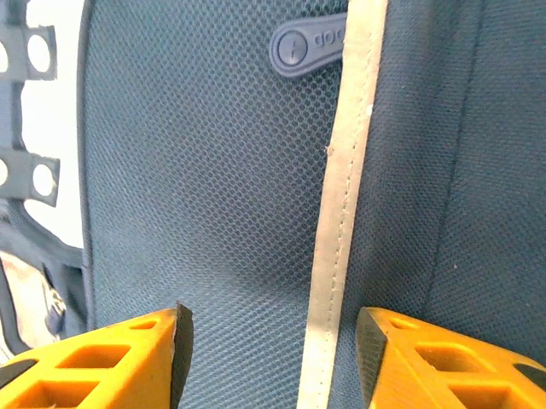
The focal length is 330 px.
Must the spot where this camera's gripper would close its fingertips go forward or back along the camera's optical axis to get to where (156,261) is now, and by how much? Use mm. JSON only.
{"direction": "forward", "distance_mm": 28}

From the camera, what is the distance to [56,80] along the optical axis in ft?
0.42

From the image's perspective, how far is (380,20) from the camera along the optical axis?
7.7 cm

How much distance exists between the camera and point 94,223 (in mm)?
132

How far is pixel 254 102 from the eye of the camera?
0.303 feet

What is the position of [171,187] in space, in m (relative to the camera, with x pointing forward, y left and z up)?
(0.111, 0.035, 0.005)

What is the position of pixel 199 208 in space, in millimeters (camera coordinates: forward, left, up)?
(108, 24, -2)

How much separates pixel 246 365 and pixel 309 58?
97 mm

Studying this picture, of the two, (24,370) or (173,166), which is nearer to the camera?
(24,370)

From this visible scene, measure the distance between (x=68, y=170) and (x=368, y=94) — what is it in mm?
122

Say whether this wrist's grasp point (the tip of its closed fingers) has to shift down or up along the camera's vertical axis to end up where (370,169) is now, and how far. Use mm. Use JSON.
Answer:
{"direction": "up", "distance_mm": 44}

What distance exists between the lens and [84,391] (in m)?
0.06

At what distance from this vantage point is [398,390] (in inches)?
2.56

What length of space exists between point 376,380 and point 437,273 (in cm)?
3.3

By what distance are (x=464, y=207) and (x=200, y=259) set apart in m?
0.08

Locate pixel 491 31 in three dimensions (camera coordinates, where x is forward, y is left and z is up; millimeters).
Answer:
(75, -49, 39)

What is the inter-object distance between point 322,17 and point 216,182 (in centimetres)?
5.4

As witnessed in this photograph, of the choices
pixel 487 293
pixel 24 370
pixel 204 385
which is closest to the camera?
pixel 24 370

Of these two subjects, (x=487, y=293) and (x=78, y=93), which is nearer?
(x=487, y=293)

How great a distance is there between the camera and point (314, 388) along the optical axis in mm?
102

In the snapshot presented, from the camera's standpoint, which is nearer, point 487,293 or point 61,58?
point 487,293

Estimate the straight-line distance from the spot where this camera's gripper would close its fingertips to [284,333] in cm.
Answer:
1.3

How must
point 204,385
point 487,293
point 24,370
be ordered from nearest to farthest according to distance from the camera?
1. point 24,370
2. point 487,293
3. point 204,385

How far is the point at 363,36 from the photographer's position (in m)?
0.08

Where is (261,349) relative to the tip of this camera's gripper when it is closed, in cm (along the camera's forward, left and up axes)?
(1.5, 0.5, -1.2)

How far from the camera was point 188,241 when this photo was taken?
0.369 feet

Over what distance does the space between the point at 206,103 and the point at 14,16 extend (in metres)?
0.10
